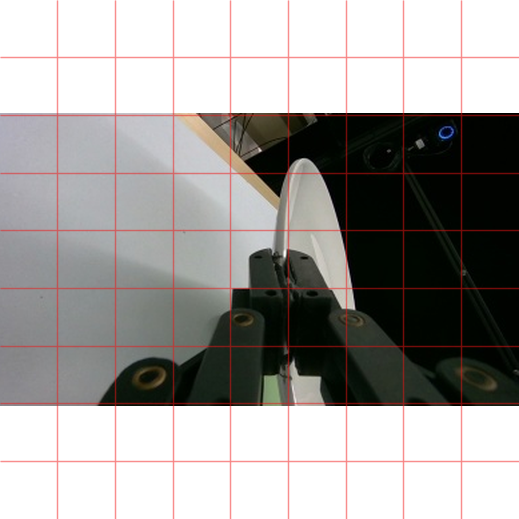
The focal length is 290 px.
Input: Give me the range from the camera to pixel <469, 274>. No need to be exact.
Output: 1051 millimetres
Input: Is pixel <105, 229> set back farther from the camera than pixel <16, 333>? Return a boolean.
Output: true
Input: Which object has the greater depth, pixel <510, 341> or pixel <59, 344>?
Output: pixel <510, 341>
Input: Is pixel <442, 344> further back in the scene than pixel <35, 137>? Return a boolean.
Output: true
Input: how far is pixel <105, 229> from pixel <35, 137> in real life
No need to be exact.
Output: 65 millimetres
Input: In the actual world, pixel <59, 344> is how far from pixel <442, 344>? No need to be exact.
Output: 1283 millimetres
